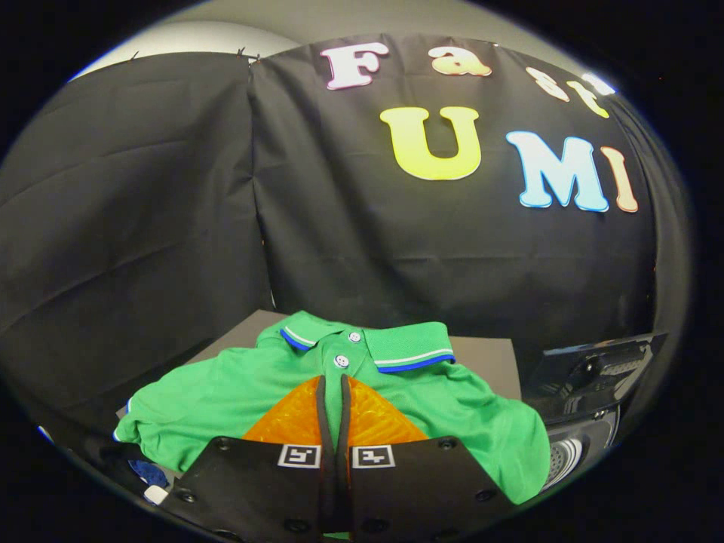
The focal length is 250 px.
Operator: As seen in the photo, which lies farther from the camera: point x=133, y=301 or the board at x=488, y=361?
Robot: Point x=133, y=301 is further away.
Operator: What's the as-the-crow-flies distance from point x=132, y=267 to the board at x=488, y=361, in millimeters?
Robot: About 807 millimeters.
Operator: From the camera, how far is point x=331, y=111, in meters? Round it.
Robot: It's about 0.68 meters away.
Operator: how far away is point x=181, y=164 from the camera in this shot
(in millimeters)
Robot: Its depth is about 520 millimeters.
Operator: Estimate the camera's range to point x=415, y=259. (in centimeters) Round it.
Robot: 82 centimeters.
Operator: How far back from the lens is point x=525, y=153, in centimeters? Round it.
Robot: The depth is 58 centimeters.
